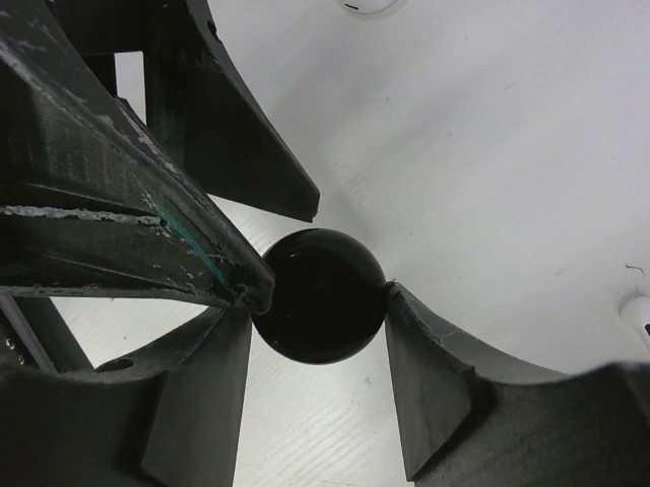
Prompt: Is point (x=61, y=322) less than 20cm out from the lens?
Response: No.

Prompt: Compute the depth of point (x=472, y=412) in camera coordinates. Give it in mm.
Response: 63mm.

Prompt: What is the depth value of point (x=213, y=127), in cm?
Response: 15.4cm.

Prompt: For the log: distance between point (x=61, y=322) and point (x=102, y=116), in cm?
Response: 25.4cm.

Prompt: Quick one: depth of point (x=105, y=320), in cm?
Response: 27.4cm.

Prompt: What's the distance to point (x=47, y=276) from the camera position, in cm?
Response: 10.2cm.

